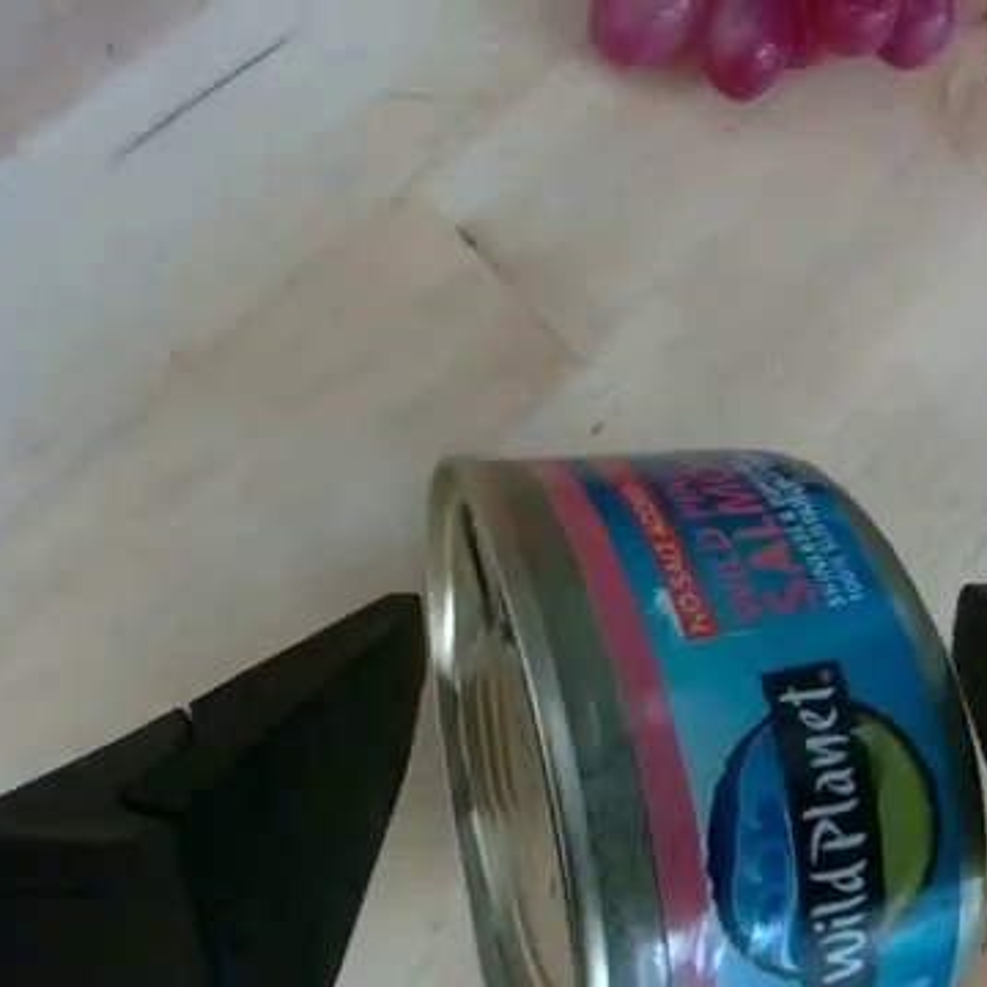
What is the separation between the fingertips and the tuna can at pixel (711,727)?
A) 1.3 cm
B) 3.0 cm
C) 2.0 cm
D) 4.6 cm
B) 3.0 cm

